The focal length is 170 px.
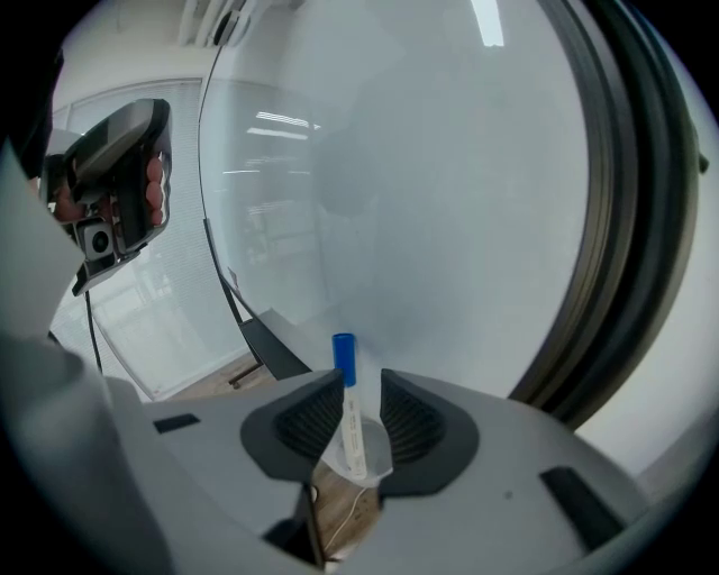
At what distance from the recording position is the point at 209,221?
0.57 m

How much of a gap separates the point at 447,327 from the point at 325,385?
7.5cm

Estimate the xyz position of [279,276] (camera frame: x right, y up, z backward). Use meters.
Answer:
(-0.105, 0.012, -0.205)

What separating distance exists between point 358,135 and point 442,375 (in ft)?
0.52

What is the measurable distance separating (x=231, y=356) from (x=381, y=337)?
1.50 m

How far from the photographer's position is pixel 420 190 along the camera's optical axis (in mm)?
71

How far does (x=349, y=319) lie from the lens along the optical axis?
141mm

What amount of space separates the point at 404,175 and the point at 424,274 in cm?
5.1

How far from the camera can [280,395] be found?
0.208 ft

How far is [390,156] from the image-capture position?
7.3 centimetres

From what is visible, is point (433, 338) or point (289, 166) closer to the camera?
point (433, 338)

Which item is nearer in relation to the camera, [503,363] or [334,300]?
[503,363]

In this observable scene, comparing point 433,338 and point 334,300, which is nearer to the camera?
point 433,338

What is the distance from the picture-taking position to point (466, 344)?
8.3 cm

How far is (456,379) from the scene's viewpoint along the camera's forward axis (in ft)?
0.31

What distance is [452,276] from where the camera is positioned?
76 mm

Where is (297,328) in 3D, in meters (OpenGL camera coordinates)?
(-0.088, -0.058, -0.223)
